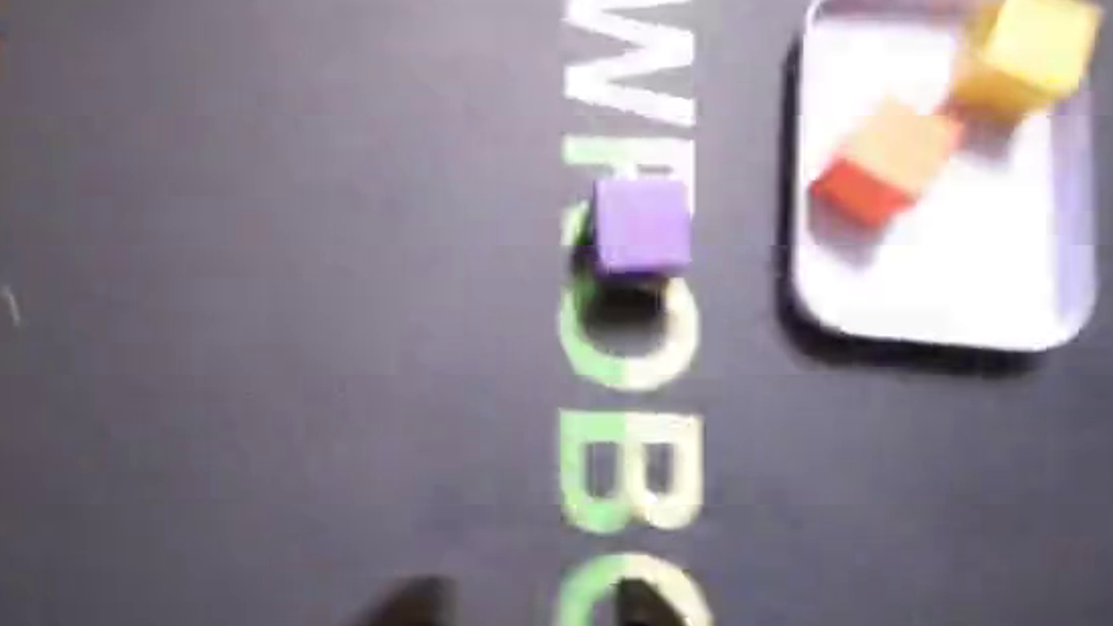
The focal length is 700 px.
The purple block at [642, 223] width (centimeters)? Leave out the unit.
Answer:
3
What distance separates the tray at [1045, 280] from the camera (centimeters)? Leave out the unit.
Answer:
24
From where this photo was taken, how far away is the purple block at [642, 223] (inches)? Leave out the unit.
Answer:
8
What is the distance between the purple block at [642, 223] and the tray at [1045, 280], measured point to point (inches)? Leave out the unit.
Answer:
6
